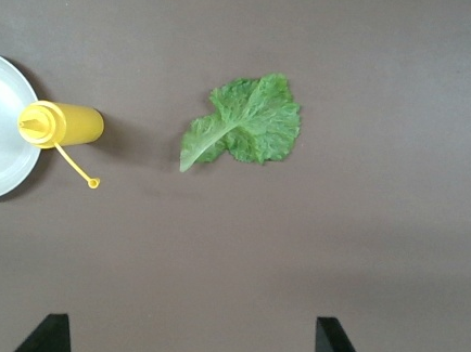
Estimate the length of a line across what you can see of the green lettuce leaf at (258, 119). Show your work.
Real size ≈ 14.1 cm
Edges: (190, 127), (299, 115)
Size in the image = √((299 - 190)² + (127 - 115)²) = 110 px
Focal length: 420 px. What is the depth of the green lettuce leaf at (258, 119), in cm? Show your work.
Distance from the camera = focal length · real size / size in the image = 420 · 14.1 / 110 = 53.8 cm
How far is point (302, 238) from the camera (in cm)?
57.2
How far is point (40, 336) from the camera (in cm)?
13.1
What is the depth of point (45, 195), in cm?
56.8
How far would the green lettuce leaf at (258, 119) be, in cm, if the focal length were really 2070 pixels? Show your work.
Distance from the camera = focal length · real size / size in the image = 2070 · 14.1 / 110 = 265.3 cm
